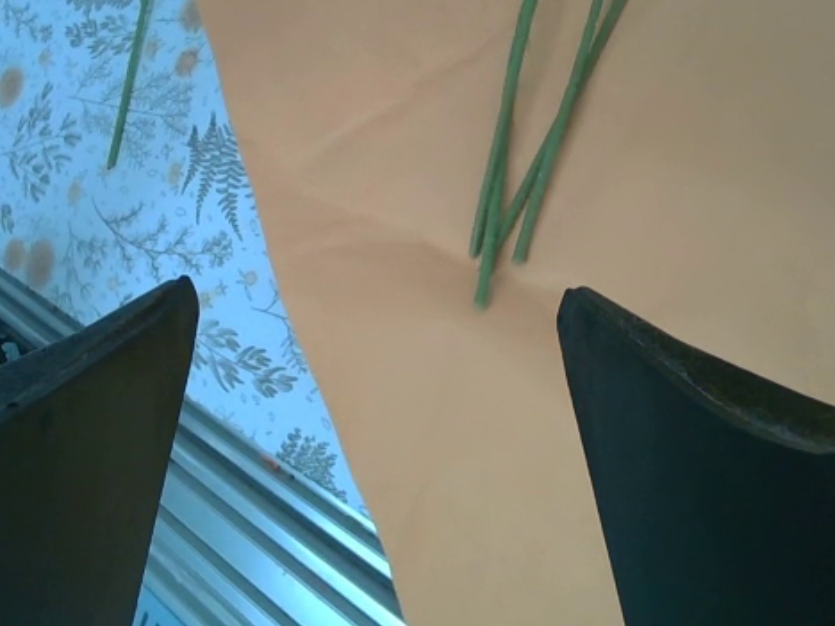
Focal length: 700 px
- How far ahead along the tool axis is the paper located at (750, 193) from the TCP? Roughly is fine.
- roughly 0.12 m
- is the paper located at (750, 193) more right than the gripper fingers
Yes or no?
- yes
